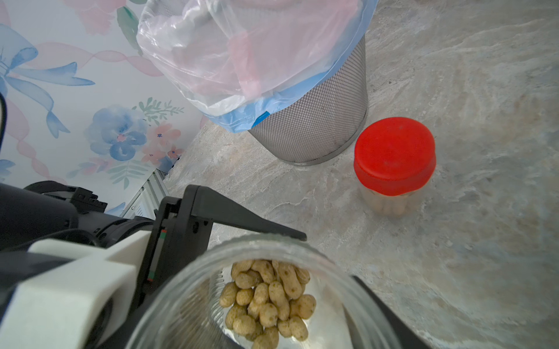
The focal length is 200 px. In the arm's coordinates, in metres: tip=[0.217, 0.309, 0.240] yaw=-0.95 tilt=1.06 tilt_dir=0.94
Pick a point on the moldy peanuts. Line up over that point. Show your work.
Moldy peanuts: pixel (269, 299)
Where the gripper would land: (268, 286)
Error right in the picture: about 0.000 m
Error up in the picture: about -0.005 m
Picture right, in the arm's axes = (cos(yaw), sin(yaw)) = (cos(-0.95), sin(-0.95)) = (0.582, -0.813)
Picture up, in the arm's axes = (-sin(yaw), cos(yaw)) = (0.813, 0.582)
Move = error right * picture right + error up * picture up = 0.000 * (0.582, -0.813) + (-0.005) * (0.813, 0.582) = (-0.004, -0.003) m
New position = tip + move = (0.217, 0.309) + (-0.004, -0.003) = (0.213, 0.306) m
Distance to move = sqrt((-0.004)^2 + (-0.003)^2) = 0.005 m
Lined up to begin with (within 0.02 m)? 0.005 < 0.02, so yes
